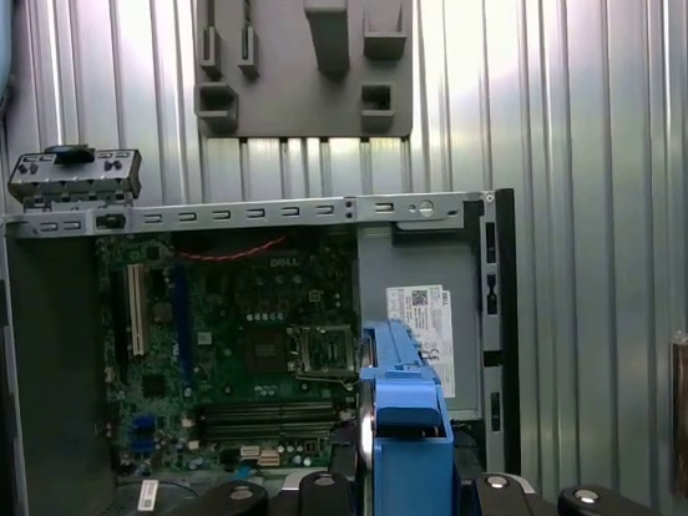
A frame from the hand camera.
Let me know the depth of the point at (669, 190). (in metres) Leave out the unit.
0.471
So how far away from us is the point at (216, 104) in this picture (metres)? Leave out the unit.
0.460
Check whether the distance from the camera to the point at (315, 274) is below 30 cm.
Nope.
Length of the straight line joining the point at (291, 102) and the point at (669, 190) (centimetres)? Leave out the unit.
38.1
